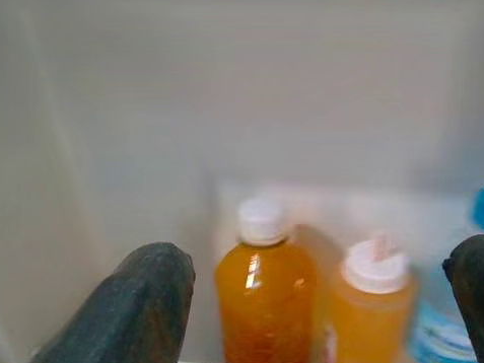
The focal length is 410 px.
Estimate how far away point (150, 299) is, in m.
0.071
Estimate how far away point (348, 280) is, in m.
0.258
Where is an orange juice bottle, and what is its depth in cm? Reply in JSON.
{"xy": [265, 280], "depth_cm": 26.5}
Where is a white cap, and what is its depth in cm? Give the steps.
Location: (263, 217)
Edges: (238, 222), (286, 222)
Apparent span = 286 - 238 = 48 px
Real span: about 3.0 cm
Depth = focal length * real span / apparent span = 410 * 3.0 / 48 = 25.6 cm
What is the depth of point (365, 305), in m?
0.253
